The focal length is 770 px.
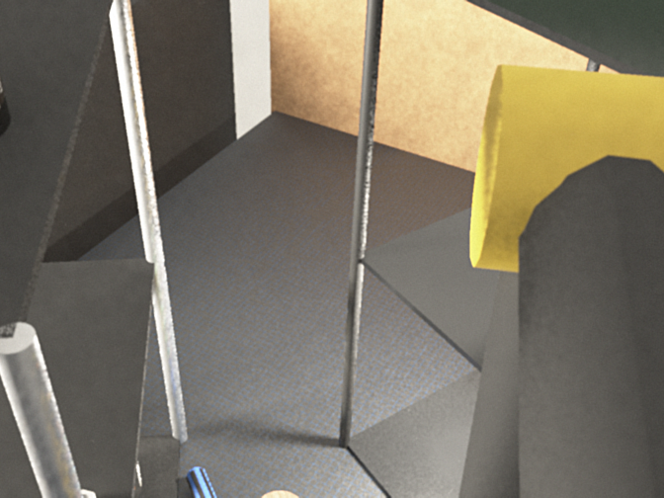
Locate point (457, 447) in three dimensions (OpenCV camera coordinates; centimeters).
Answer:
(15.9, 25.1, 98.7)

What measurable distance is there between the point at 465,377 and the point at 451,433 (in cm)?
10.1

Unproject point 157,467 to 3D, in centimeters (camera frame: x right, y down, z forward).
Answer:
(-21.4, 26.9, 94.2)

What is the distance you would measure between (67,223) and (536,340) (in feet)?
4.09

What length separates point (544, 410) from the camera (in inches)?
9.69

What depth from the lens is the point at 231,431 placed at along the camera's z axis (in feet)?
3.28

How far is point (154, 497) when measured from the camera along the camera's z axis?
2.985 feet

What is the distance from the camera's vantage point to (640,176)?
0.30 metres

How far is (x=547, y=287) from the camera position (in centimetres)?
28.0

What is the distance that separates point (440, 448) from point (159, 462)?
1.154 ft

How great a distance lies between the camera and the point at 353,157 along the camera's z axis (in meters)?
1.53

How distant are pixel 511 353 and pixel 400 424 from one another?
2.176 ft

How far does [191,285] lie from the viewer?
1.22 metres

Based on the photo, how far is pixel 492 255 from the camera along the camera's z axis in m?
0.34

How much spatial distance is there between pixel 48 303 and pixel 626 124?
0.59 metres

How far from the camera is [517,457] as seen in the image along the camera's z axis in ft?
1.27

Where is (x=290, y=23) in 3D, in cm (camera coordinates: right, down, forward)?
(-8.1, -44.7, 152.9)
